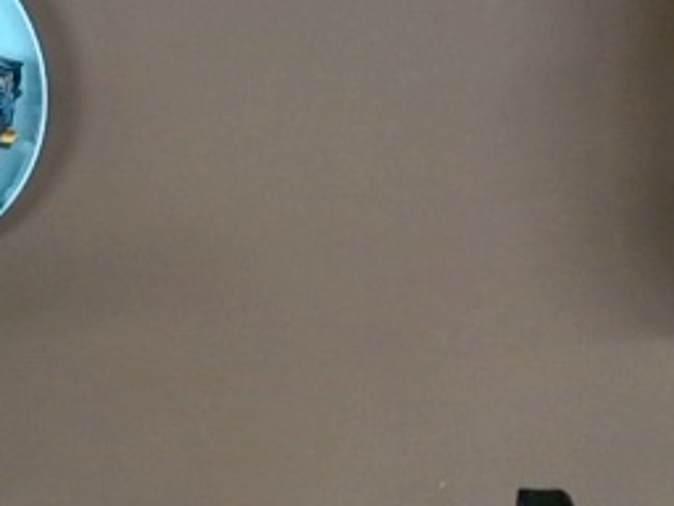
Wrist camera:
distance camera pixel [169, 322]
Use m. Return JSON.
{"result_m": 0.558}
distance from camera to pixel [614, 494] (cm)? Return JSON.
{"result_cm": 61.1}
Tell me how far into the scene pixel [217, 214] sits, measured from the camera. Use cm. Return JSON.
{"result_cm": 54.0}
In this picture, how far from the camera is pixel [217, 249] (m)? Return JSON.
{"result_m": 0.546}
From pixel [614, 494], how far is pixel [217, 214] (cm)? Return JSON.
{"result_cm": 28.0}
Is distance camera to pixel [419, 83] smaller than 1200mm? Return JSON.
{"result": true}
